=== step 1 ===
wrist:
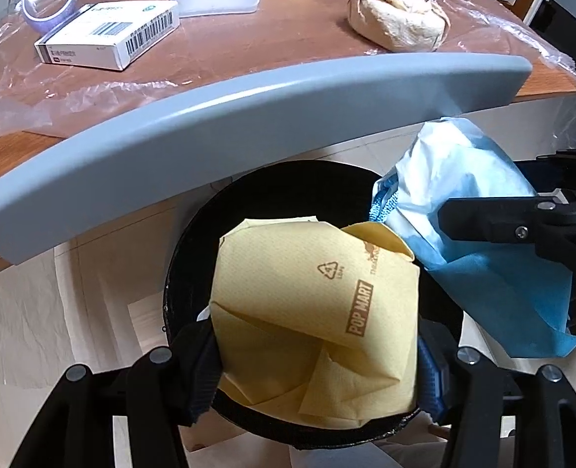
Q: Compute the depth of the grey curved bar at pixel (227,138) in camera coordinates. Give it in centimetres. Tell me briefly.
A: The camera is 9.6 cm from the grey curved bar at pixel (227,138).
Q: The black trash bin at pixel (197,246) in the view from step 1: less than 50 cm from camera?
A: Yes.
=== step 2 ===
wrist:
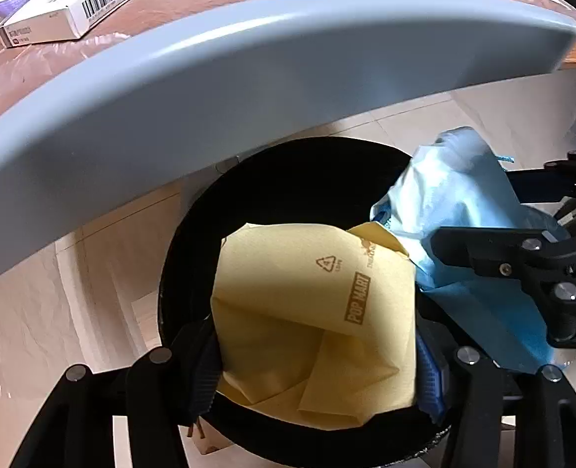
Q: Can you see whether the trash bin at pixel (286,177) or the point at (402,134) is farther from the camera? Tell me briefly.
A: The point at (402,134).
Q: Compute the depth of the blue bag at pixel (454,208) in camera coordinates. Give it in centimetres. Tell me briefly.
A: Depth: 11.7 cm.
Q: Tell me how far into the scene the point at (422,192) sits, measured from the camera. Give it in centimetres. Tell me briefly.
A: It's roughly 12.1 cm from the lens.
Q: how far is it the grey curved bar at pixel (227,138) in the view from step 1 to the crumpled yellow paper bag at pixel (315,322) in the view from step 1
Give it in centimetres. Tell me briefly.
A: Estimated: 6.4 cm.
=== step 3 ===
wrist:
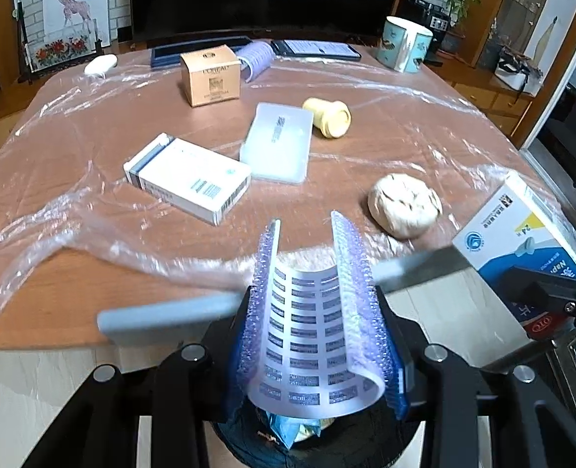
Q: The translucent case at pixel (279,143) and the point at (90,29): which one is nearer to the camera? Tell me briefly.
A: The nearer one is the translucent case at pixel (279,143).
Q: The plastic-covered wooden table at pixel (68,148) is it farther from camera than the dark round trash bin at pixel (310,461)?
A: No.
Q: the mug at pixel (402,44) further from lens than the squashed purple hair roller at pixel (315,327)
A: Yes.
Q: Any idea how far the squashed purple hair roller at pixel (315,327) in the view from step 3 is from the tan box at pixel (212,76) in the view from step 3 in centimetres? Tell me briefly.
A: Looks like 28.9 cm.
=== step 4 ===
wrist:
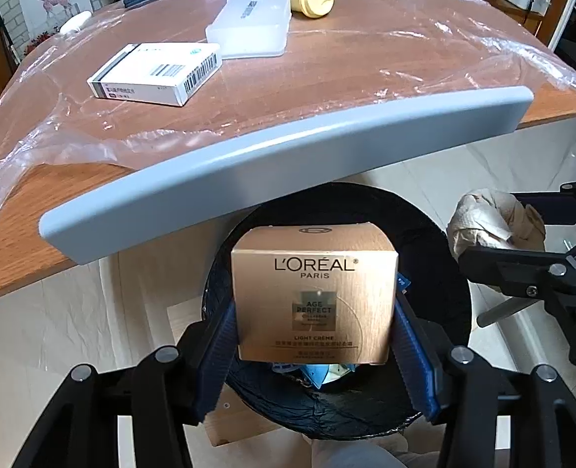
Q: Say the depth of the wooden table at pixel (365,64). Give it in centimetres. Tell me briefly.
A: Estimated at 17.8 cm.
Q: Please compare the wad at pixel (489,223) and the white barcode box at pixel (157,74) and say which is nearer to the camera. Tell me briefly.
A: The wad is closer to the camera.
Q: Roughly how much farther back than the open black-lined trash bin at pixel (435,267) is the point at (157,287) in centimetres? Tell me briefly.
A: My estimate is 68.5 cm.
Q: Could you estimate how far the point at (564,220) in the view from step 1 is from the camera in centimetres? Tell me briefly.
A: Somewhere near 6.9 cm.
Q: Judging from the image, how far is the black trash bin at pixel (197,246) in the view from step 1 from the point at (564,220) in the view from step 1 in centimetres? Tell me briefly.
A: Around 23.0 cm, point to point.
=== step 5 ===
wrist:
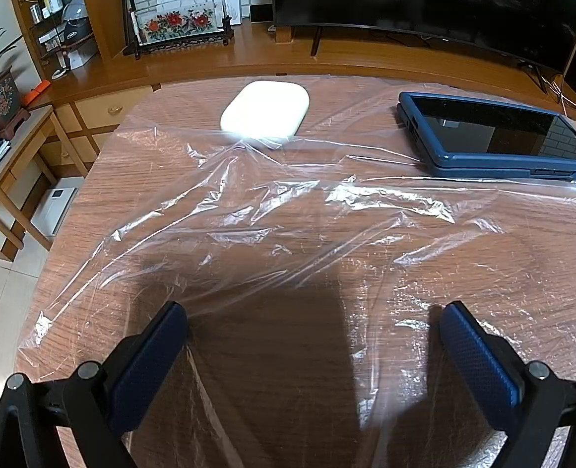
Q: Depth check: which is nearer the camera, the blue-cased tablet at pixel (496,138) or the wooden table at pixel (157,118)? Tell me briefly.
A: It's the blue-cased tablet.
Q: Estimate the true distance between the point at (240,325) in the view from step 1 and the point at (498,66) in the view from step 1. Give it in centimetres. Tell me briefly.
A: 17.1 cm or so.
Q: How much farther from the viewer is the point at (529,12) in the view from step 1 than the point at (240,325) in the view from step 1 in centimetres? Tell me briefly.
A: That's about 116.2 cm.
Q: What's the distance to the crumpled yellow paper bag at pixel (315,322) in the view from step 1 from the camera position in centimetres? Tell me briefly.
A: 7.4 cm.
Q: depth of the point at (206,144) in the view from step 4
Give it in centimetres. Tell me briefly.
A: I'd estimate 14.8 cm.
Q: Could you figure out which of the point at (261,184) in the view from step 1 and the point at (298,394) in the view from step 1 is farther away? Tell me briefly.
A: It's the point at (261,184) in the view from step 1.
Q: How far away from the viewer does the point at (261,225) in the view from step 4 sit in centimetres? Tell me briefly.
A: The camera is 29.2 cm from the point at (261,225) in the view from step 4.
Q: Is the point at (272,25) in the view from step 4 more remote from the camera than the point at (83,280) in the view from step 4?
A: No.
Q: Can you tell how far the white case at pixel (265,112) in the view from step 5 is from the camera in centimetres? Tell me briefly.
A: About 16.3 cm.
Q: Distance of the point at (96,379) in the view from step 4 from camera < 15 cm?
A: Yes.
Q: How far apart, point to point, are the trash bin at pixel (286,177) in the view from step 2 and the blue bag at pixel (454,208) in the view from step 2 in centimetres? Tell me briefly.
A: approx 13.3 cm
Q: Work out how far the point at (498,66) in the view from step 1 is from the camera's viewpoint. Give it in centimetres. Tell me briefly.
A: I'd say 11.4 cm.
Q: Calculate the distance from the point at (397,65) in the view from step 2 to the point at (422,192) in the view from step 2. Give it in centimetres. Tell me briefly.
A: Roughly 6.7 cm.
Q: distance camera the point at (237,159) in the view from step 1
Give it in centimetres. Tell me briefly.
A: Looks like 10.7 cm.
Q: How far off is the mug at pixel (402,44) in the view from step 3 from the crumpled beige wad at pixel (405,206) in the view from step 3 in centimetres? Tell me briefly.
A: Close to 35.0 cm.
